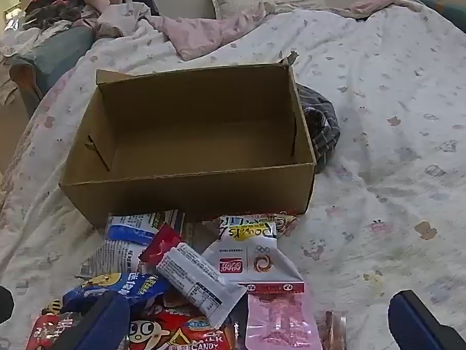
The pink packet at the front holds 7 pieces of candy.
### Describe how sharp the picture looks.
Somewhat soft and grainy

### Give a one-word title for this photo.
Snacks

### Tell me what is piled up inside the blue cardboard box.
The cardboard box is brown rather than blue, and it looks empty.

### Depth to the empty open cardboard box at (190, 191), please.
32.7 centimeters

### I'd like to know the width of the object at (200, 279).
3.6 centimeters

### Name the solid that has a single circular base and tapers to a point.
A cone

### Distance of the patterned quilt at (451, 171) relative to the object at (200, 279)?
33.8 centimeters

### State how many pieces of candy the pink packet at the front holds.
7 pieces

